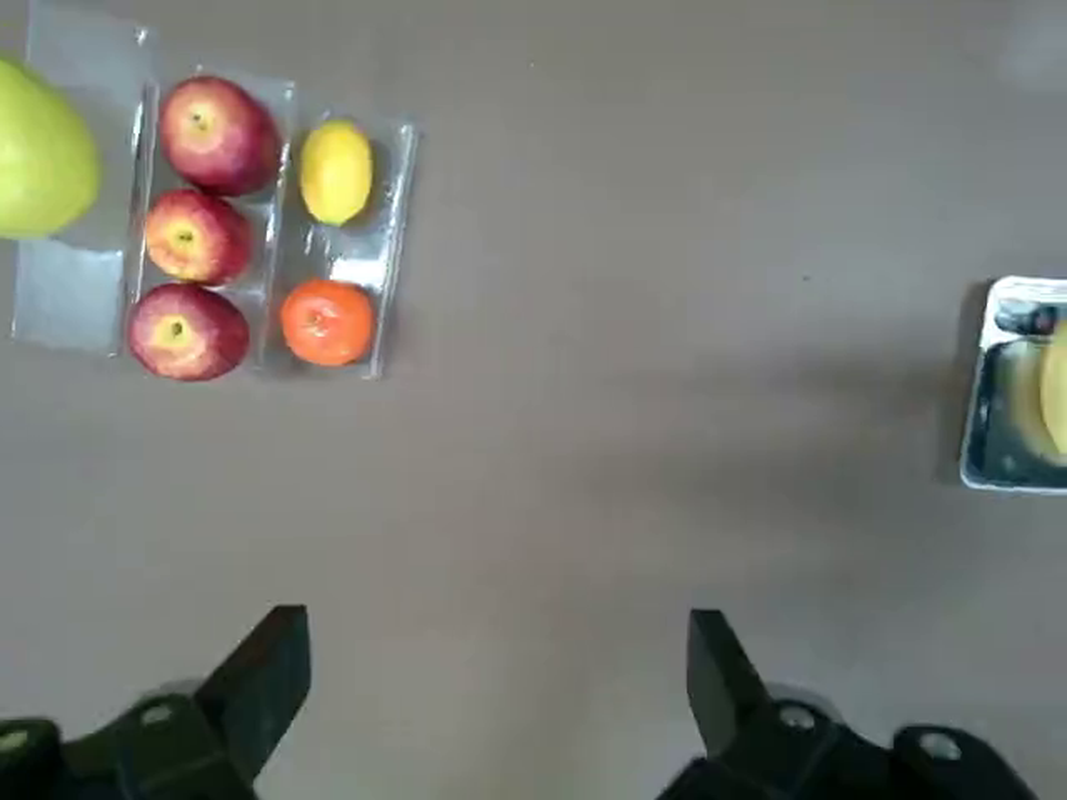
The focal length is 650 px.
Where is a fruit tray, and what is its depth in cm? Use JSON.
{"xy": [1009, 454], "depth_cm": 62.2}
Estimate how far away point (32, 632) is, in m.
0.651
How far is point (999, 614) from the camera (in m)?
0.664
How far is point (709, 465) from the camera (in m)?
0.639
